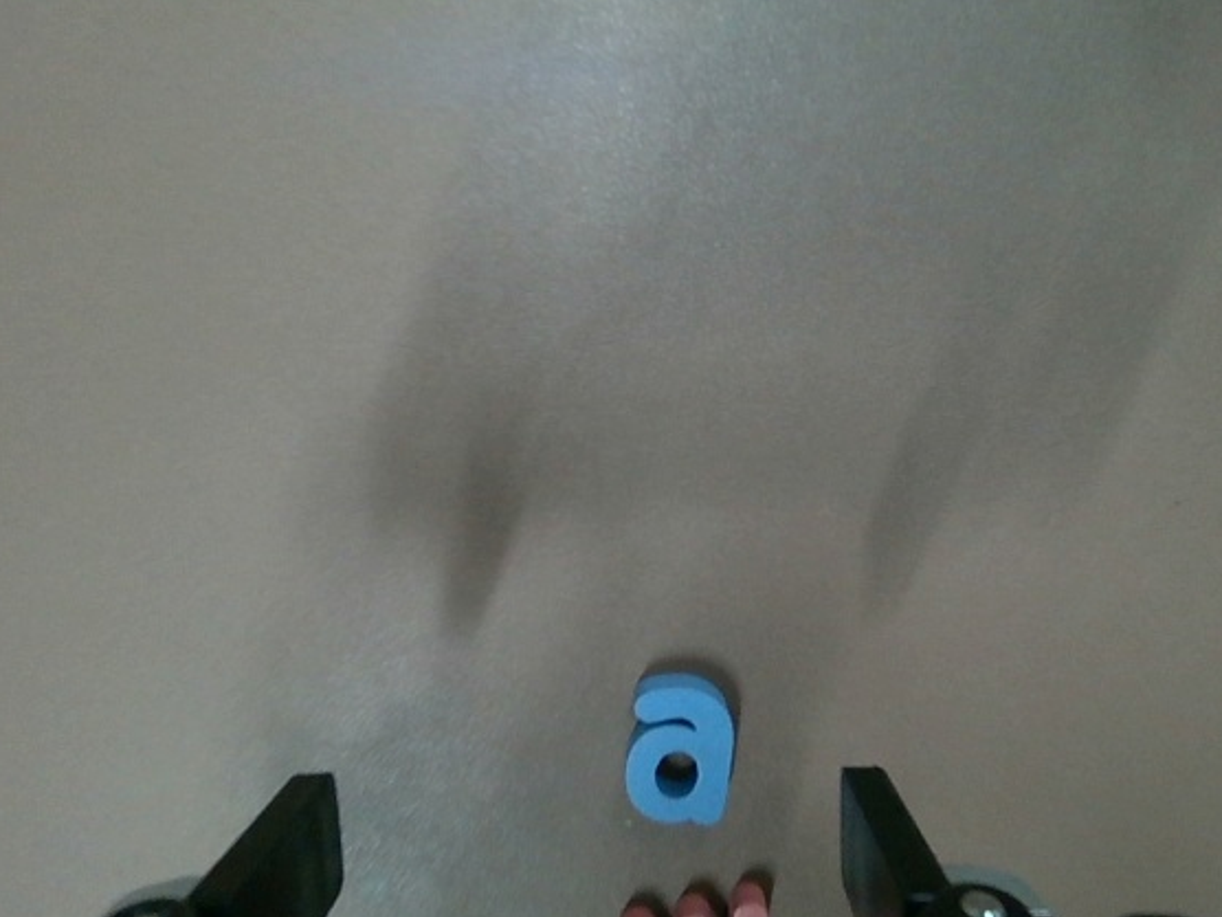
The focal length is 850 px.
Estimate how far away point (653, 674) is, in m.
0.196
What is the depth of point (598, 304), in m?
0.181
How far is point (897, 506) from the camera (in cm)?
19.1
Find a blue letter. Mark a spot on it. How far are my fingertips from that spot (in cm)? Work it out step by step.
Where the fingertips would meet: at (593, 781), depth ~ 16.4 cm
Blue letter: at (684, 733), depth ~ 19.2 cm
Ahead = object depth - fingertip depth = 19.2 - 16.4 = 2.8 cm
Right of the fingertips ~ 1.9 cm
Down from the fingertips ~ -0.1 cm
Total distance = sqrt(ahead**2 + right**2 + down**2) = sqrt(2.8**2 + 1.9**2 + (-0.1)**2) = 3.4 cm
